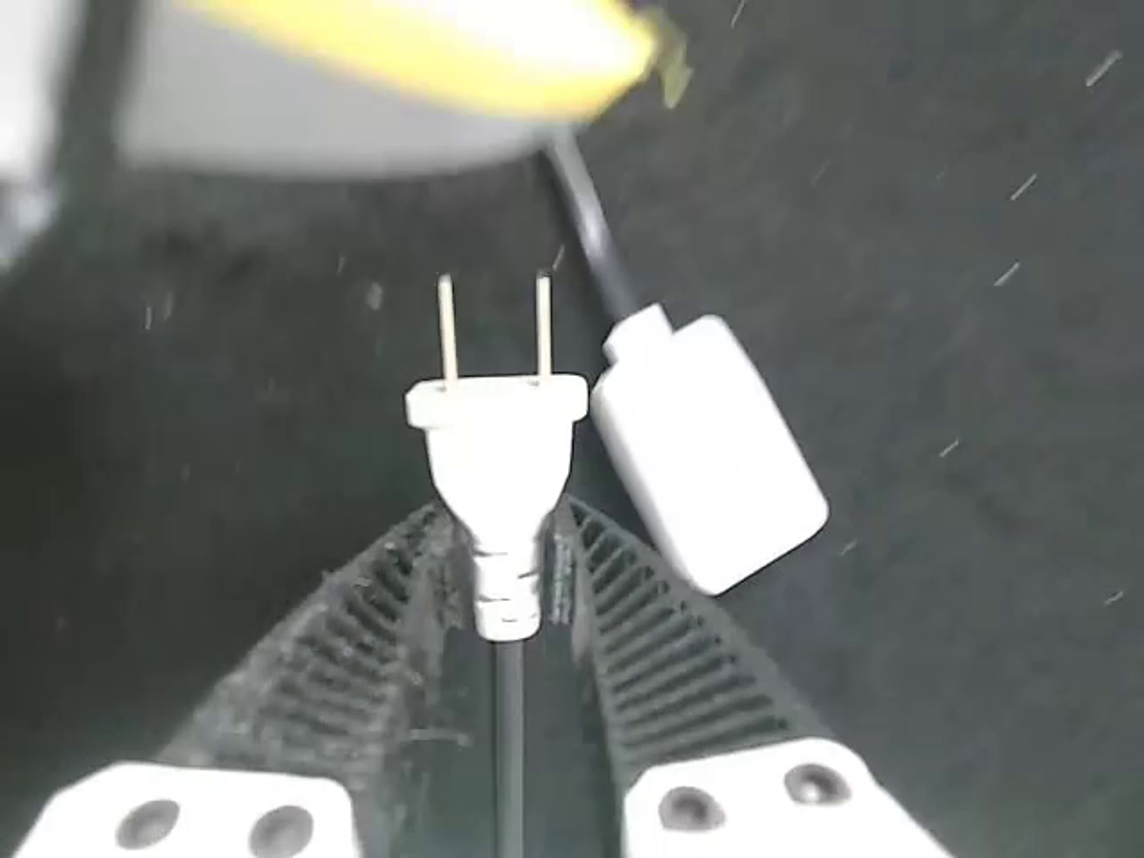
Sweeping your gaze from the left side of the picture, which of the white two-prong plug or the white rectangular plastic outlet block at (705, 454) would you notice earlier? the white two-prong plug
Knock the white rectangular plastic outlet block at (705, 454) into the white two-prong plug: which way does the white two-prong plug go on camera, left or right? left
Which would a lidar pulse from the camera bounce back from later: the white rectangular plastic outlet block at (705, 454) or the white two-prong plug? the white rectangular plastic outlet block
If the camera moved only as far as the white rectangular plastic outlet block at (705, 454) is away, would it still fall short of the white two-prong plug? no
